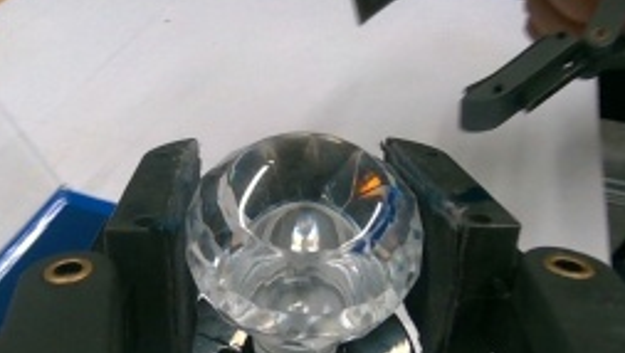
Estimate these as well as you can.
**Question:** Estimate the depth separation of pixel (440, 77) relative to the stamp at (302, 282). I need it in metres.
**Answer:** Around 0.315 metres

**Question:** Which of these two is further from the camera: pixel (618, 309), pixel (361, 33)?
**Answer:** Pixel (361, 33)

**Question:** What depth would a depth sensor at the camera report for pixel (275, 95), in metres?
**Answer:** Around 0.376 metres

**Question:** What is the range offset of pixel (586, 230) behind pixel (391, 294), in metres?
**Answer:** Around 0.205 metres

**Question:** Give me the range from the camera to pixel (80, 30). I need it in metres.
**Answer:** Around 0.439 metres

